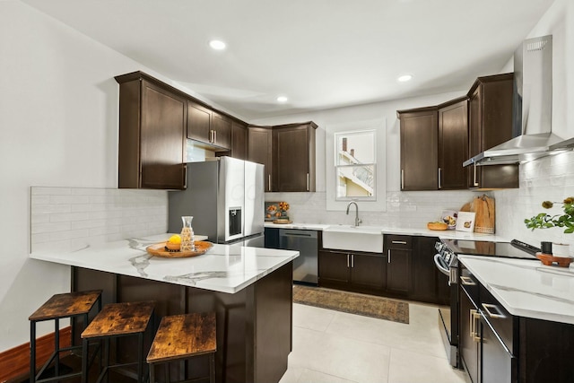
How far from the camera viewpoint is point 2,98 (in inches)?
73.2

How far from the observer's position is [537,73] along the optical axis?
6.75 ft

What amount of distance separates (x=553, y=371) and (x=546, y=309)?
0.86ft

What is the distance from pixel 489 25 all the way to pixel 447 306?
2.95 m

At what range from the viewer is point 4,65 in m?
1.88

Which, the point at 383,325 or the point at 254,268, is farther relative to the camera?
the point at 383,325

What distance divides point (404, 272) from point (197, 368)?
2.66 meters

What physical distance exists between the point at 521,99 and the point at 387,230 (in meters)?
1.91

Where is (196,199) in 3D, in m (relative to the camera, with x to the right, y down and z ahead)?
(-1.08, 0.10, 3.09)

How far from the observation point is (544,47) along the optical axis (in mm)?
2006

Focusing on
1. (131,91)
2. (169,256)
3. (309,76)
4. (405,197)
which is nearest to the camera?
(169,256)

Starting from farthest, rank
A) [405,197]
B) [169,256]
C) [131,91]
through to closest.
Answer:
[405,197], [131,91], [169,256]

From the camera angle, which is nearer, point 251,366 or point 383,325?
point 251,366

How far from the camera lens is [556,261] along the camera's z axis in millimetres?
1571

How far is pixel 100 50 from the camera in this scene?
8.25 feet

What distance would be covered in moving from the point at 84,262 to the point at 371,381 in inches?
87.3

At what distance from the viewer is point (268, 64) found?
113 inches

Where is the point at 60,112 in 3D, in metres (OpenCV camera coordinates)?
(-1.94, -0.68, 2.20)

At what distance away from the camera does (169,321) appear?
57.3 inches

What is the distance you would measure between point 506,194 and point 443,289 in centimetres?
127

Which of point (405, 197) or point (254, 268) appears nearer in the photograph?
point (254, 268)

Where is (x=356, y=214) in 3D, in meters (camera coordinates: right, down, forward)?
(1.09, 0.36, 4.02)

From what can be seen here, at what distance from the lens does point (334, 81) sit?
3.30 metres
